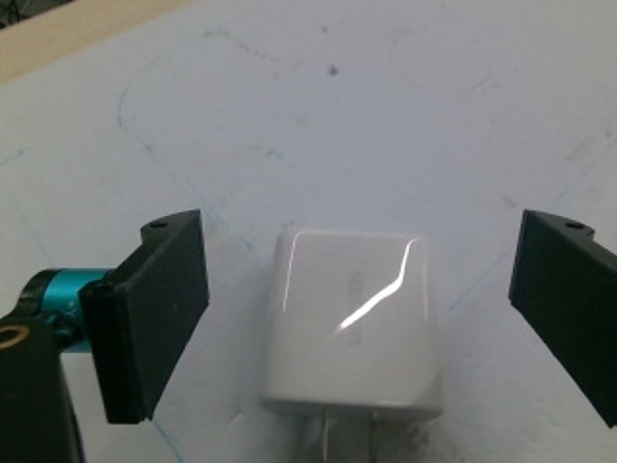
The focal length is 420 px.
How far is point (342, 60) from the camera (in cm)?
20.7
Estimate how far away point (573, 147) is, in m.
0.179
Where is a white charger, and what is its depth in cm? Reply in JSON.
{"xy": [351, 346], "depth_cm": 10.7}
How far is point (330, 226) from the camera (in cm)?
15.5
